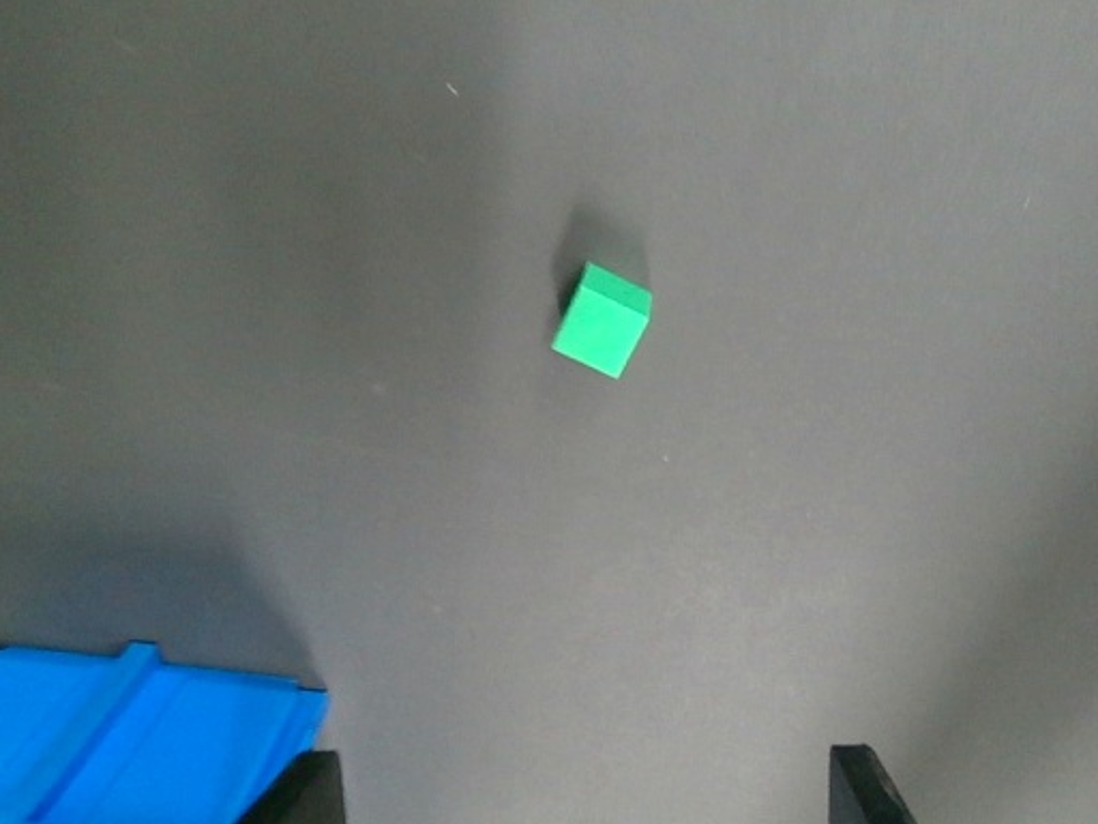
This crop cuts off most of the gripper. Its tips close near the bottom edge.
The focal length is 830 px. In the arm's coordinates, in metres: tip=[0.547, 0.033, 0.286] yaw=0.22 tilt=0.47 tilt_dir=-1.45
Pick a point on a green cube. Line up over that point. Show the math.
Green cube: at (603, 327)
Spot straight below the gripper: (642, 324)
Error right in the image ≈ -0.019 m
Error up in the image ≈ -0.001 m
Image right, in the arm's axes = (cos(yaw), sin(yaw)) = (cos(0.22), sin(0.22)) = (0.976, 0.218)
Image up, in the arm's axes = (-sin(yaw), cos(yaw)) = (-0.218, 0.976)
Move = error right × image right + error up × image up = -0.019 × (0.976, 0.218) + (-0.001) × (-0.218, 0.976) = (-0.018, -0.005) m
Goal = tip + move = (0.547, 0.033) + (-0.018, -0.005) = (0.529, 0.028) m
Distance to move = √((-0.018)² + (-0.005)²) = 0.019 m
Lined up before the move (within 0.02 m)? 0.019 < 0.02, so yes
